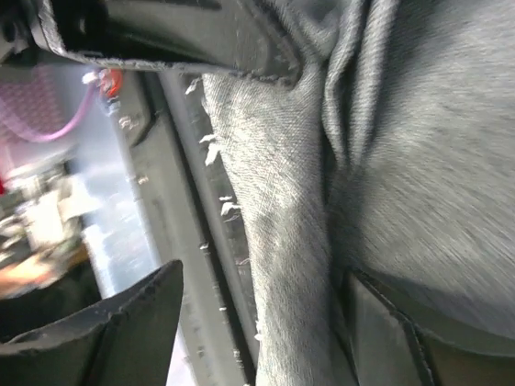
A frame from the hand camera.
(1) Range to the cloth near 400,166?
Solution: 12.4 cm
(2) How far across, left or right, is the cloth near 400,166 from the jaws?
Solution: right by 4.9 cm
